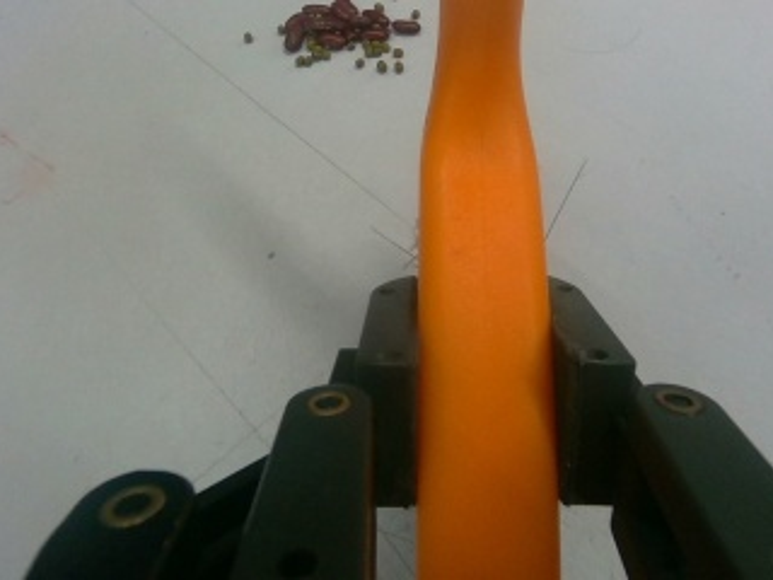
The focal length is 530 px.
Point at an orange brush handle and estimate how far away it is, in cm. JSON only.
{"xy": [486, 453], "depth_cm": 7.9}
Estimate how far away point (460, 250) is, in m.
0.09
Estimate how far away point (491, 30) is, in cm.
9.5
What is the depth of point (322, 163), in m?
0.23
